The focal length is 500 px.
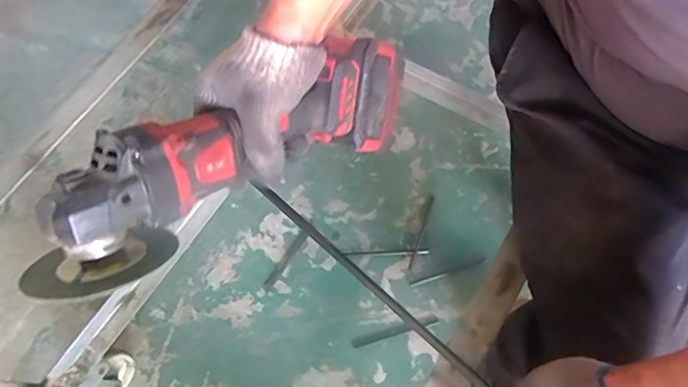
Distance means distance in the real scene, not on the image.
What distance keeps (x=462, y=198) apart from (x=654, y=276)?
2.404 feet

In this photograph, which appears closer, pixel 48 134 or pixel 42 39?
pixel 48 134

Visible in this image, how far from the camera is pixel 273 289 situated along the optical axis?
43.82 inches

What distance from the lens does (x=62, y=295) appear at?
0.34m

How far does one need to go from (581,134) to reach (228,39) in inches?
49.66

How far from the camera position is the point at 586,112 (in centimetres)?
40.6

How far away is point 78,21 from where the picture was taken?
4.932 feet

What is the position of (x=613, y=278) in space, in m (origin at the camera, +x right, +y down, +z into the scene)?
(0.234, 0.073, 0.411)

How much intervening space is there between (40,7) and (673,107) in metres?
1.72

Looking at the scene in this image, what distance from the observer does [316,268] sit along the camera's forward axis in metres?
1.11

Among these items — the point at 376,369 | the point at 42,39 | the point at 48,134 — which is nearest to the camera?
the point at 48,134

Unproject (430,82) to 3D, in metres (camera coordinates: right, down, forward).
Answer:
(0.187, -0.236, 1.059)

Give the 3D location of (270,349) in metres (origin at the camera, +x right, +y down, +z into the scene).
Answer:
(-0.151, 0.330, 1.065)

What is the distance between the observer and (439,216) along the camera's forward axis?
3.693 ft

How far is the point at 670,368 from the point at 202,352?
93.4cm

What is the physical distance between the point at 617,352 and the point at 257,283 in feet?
2.73

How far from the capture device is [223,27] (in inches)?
57.22

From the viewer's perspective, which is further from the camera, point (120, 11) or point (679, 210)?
point (120, 11)

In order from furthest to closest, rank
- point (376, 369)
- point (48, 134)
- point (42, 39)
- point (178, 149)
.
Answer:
point (42, 39) → point (376, 369) → point (48, 134) → point (178, 149)

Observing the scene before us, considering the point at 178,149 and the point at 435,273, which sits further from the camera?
the point at 435,273

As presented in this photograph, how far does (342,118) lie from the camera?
1.683ft

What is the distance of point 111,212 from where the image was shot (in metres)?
0.35

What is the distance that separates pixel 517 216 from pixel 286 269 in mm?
715
